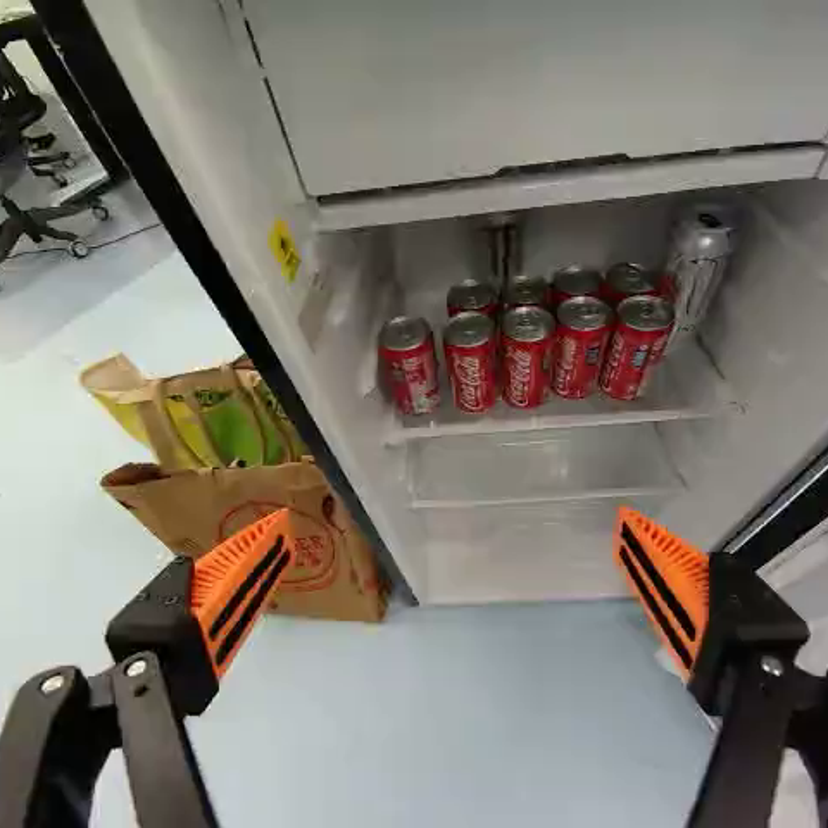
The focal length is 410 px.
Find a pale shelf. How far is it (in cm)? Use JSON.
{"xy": [570, 416], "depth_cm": 45.6}
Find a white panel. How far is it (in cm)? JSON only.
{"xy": [554, 88], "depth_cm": 22.6}
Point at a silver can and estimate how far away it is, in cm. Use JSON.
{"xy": [699, 264], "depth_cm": 40.9}
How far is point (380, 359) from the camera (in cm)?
46.3
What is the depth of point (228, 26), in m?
0.196
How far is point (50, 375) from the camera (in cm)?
124.2
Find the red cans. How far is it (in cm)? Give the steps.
Pixel: (525, 357)
Edge pixels: (524, 408), (529, 304)
Span in the image = √((529 − 524)² + (408 − 304)²) = 104 px
Physical span ≈ 11.0 cm
Depth = focal length × physical span ÷ span in the image = 410 × 11.0 ÷ 104 = 43.4 cm
